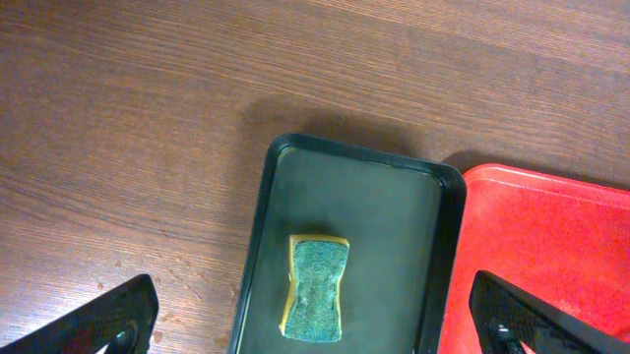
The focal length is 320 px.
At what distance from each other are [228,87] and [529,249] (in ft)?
1.187

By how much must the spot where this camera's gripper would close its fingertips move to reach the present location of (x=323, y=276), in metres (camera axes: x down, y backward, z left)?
(0.058, -0.200, -0.007)

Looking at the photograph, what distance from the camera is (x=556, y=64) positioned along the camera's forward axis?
35.7cm

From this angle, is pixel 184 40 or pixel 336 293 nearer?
pixel 336 293

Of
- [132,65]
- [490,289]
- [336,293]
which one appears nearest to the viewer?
[490,289]

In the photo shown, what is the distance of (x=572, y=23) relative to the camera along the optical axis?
0.361m

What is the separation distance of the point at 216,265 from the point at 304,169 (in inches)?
5.14

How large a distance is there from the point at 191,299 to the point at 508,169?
347 millimetres

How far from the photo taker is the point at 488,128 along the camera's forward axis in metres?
0.347

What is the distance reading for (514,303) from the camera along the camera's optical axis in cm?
7.5

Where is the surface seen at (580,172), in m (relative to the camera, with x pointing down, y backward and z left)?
(-0.006, -0.352, -0.294)

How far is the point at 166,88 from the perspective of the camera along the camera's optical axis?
32.4 cm

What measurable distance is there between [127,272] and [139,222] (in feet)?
0.164

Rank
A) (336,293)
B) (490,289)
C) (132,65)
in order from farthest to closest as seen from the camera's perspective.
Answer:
(132,65)
(336,293)
(490,289)

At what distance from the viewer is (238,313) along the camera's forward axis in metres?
0.291

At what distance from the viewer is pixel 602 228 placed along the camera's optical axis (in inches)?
13.68

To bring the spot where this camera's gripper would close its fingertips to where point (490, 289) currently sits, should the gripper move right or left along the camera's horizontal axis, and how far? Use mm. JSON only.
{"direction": "right", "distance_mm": 48}

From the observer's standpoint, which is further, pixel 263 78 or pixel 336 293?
pixel 263 78

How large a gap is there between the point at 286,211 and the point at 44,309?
24.9 cm

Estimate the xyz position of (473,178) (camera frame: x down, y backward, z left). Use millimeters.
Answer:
(1, -336, -166)

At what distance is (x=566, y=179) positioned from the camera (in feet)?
1.102

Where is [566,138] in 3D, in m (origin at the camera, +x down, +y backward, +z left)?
(-0.044, -0.353, -0.279)

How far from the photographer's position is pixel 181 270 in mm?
315

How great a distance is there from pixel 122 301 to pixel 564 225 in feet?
1.363

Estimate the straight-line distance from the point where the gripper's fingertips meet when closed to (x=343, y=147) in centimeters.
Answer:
22.0

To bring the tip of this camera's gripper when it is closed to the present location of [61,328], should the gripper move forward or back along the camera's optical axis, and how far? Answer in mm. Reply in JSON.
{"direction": "back", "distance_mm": 32}
